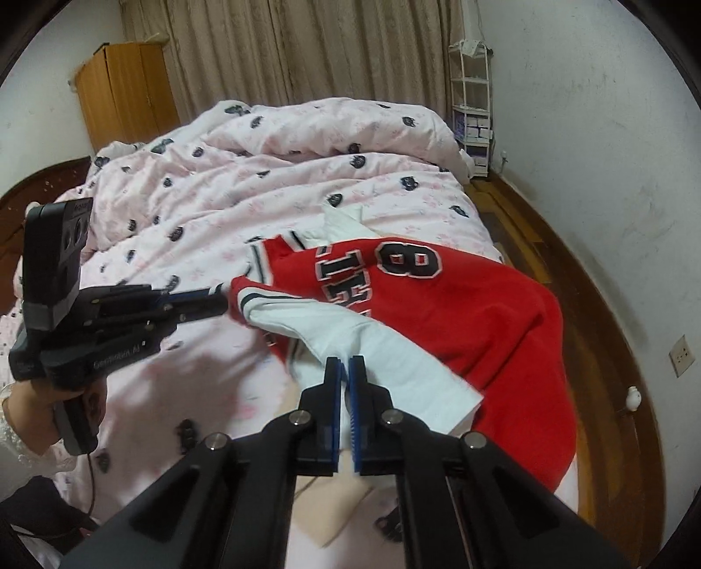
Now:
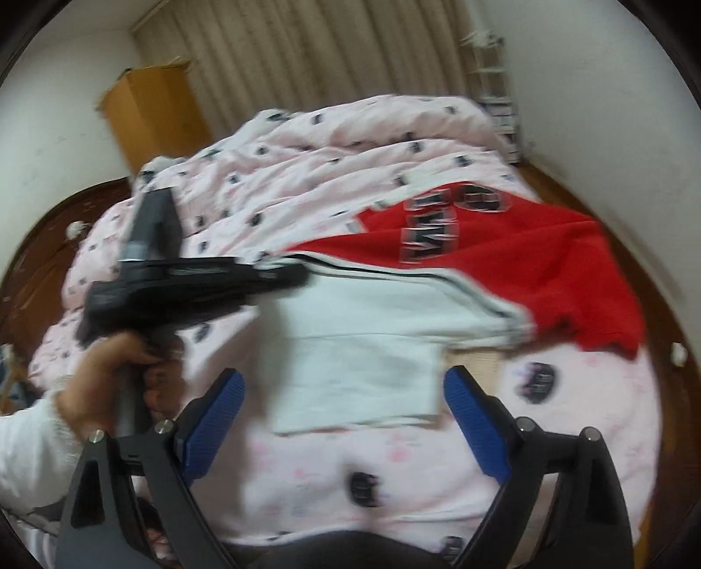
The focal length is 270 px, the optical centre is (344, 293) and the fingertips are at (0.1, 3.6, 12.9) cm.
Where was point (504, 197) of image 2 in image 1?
[434, 256]
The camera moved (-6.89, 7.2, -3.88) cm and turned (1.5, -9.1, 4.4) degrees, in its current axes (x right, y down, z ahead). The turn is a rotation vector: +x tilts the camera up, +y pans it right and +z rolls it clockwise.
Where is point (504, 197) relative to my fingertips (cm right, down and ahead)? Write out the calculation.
In image 1: (434, 256)
Lens distortion: too large to triangulate
Depth by eye: about 22.5 cm
Right of the camera: about 16.2 cm
Down from the camera: about -9.8 cm
From the fingertips = (right, down, depth) - fingertips = (16.2, -9.8, 22.5) - (0.1, 3.6, 12.9) = (16.1, -13.4, 9.6) cm
Between the fingers? no
